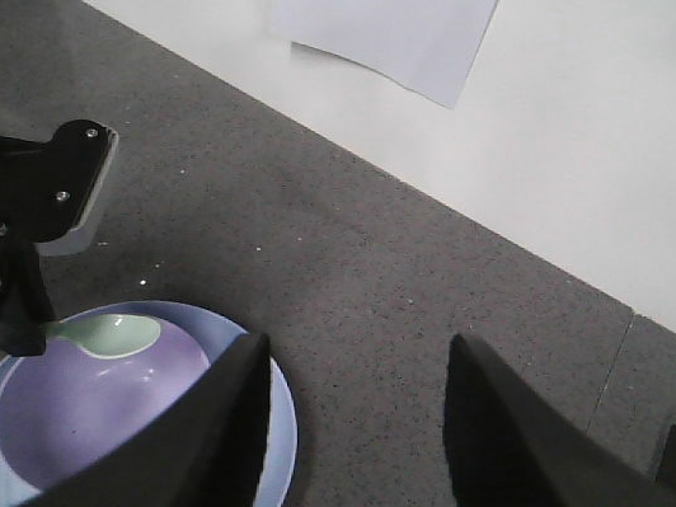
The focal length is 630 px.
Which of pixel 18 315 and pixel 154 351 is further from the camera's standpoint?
pixel 154 351

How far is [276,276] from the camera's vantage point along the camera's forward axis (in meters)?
0.579

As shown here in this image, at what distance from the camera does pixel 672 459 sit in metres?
0.509

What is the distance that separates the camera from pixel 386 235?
0.633 metres

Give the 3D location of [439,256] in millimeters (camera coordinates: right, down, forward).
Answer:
(101, 2, 623)

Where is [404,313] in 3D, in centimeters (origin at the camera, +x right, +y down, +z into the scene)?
(6.1, 5.4, 57.3)

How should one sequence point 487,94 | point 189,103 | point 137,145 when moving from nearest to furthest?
point 487,94, point 137,145, point 189,103

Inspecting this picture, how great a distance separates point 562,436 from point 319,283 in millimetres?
500

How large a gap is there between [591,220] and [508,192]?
0.268 ft

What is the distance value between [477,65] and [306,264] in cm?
24.0

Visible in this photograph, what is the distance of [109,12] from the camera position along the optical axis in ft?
2.650

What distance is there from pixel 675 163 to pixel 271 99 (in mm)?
433

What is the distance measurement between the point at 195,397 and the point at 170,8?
2.424 ft

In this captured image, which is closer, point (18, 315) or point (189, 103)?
point (18, 315)

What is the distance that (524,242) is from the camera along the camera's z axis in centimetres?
64.3

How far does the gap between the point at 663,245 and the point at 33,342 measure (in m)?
0.499

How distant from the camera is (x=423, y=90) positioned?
0.603 m

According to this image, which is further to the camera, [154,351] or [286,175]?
[286,175]

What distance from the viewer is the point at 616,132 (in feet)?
1.702

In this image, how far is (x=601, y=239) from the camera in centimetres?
58.7

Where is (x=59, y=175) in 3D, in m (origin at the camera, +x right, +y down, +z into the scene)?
(-0.131, -0.037, 0.305)

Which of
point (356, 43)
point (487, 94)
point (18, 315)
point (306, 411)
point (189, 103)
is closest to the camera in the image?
point (18, 315)

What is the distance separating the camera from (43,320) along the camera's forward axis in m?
0.384
